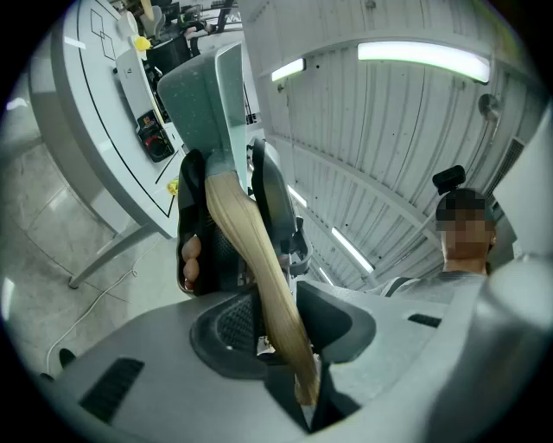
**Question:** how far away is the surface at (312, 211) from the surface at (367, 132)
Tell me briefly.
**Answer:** About 9.6 ft apart.

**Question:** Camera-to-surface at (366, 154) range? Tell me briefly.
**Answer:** The camera is 5.3 ft from the surface at (366, 154).

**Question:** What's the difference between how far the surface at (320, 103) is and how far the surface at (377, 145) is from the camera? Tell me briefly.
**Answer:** It's 1.4 ft deeper.

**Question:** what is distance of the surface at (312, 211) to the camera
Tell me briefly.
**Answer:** 13.7 ft.

